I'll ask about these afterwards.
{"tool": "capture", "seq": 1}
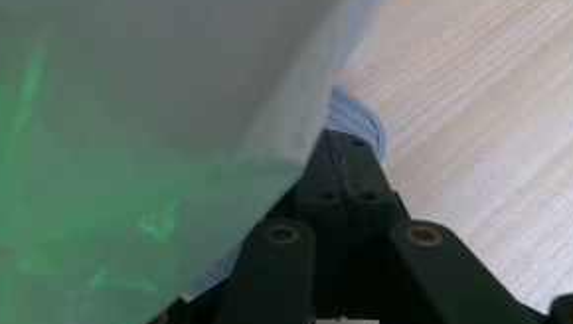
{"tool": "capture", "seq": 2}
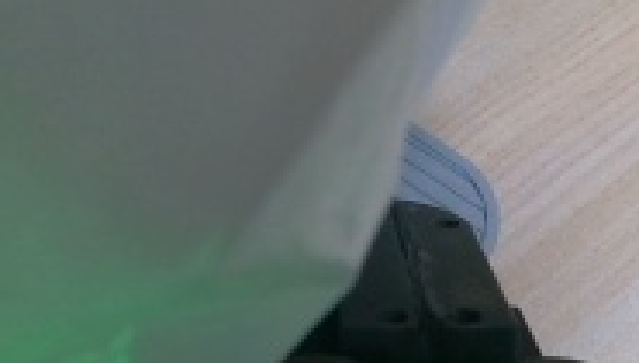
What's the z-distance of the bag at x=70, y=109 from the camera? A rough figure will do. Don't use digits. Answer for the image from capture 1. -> Six inches.
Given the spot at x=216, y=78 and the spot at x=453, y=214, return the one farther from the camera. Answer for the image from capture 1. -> The spot at x=216, y=78.
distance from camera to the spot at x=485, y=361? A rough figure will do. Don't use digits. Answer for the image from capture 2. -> Three inches.
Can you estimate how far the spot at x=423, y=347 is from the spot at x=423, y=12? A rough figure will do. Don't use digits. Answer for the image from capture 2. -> Three inches.
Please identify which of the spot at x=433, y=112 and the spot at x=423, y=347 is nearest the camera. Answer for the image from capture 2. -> The spot at x=423, y=347.
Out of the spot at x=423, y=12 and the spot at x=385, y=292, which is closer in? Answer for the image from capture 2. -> The spot at x=385, y=292.
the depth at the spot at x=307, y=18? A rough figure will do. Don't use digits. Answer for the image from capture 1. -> Six inches.
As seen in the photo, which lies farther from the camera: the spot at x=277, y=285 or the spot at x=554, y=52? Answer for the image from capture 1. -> The spot at x=554, y=52.
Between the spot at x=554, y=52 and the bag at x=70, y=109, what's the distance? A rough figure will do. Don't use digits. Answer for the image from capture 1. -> Six inches.
